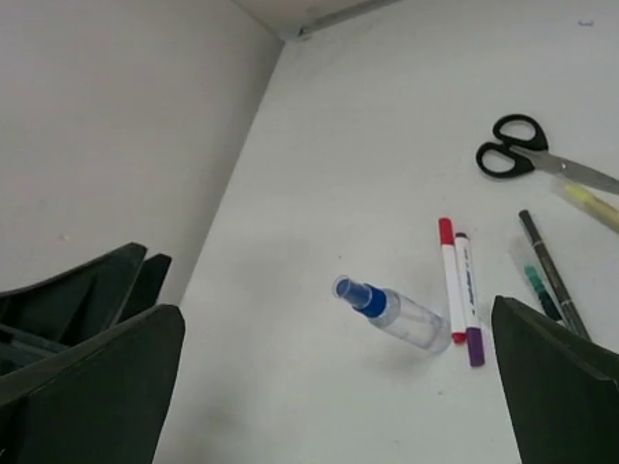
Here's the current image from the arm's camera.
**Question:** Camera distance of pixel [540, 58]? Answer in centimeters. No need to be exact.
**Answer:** 51cm

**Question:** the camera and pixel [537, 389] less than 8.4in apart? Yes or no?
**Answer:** Yes

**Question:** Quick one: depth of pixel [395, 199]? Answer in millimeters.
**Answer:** 565mm

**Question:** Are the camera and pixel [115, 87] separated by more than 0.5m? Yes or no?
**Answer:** Yes

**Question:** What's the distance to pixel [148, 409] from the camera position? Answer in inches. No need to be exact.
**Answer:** 5in

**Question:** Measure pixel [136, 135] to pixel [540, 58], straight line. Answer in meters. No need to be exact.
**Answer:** 0.55m

